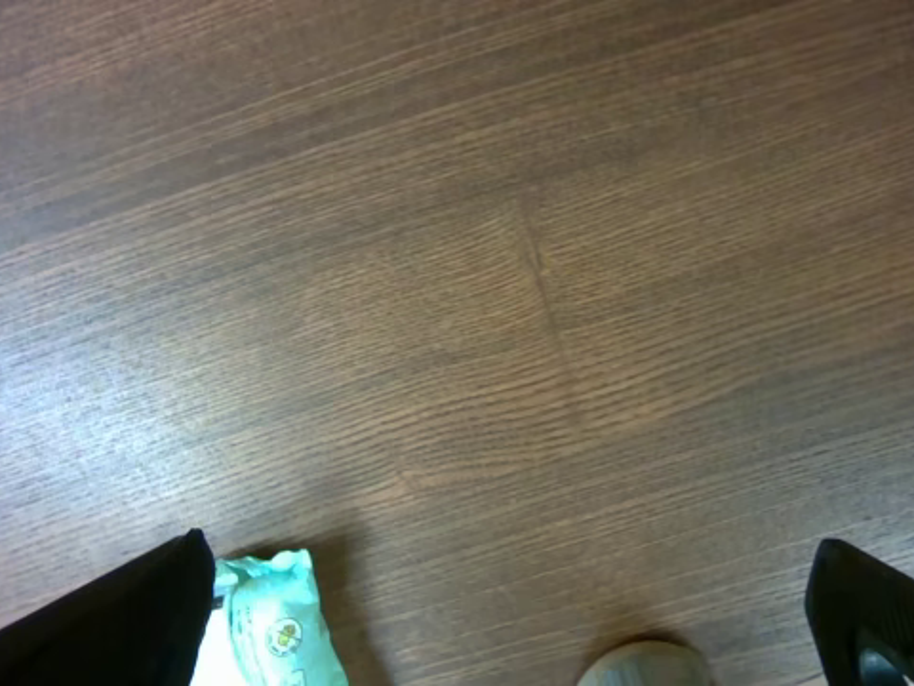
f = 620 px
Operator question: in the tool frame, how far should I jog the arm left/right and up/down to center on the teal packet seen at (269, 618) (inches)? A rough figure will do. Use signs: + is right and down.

[-3, 4]

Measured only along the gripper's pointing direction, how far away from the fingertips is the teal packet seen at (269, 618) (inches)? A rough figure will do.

3

